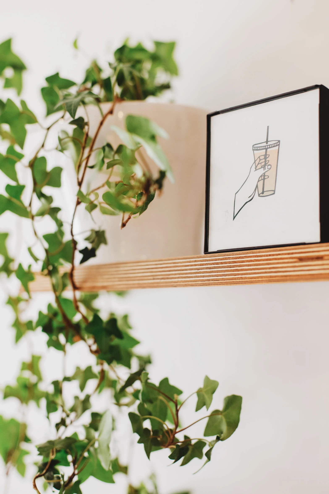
object width the white paper print: 124 mm
true width of the white ceramic planter: 157 mm
the green ivy leaf located at x=105, y=439 length estimate: 55 mm
